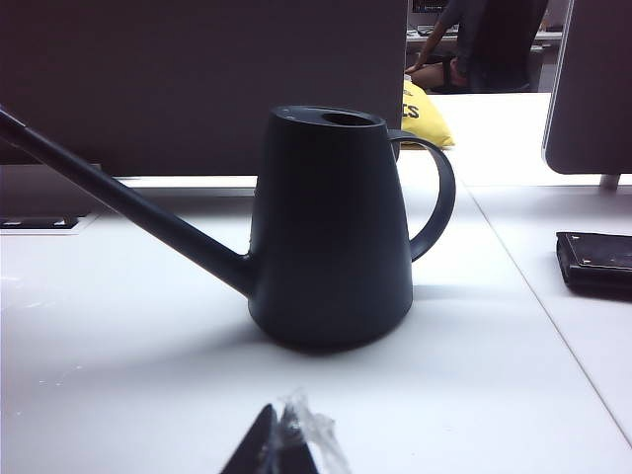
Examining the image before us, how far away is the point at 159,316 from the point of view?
1.311 feet

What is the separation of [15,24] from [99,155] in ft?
0.622

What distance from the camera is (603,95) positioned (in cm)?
57.3

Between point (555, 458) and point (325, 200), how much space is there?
21.1 centimetres

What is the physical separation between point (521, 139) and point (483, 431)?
716 millimetres

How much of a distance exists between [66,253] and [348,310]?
1.160 ft

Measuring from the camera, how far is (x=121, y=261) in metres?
0.491

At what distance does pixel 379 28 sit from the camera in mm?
555

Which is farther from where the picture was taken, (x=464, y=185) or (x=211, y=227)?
(x=464, y=185)

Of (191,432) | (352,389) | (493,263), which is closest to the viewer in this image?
(191,432)

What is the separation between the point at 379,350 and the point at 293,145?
0.562 ft

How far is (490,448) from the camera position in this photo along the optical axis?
0.272 metres

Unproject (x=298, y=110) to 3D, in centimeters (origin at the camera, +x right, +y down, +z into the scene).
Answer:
(-1.7, -9.4, 33.8)

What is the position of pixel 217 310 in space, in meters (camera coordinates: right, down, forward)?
(-0.094, 0.067, 0.405)

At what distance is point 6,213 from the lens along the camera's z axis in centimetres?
61.8

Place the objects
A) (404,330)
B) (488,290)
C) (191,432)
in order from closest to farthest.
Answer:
(191,432) < (404,330) < (488,290)

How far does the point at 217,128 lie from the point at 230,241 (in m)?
0.187

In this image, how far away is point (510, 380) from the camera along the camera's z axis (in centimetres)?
32.1

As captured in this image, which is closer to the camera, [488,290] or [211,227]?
[488,290]

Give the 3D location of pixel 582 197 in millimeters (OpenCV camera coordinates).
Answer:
(353, -53, 613)

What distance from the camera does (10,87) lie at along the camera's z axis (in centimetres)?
61.3

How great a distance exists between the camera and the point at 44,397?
318 mm

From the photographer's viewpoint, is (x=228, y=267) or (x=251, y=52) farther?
(x=251, y=52)
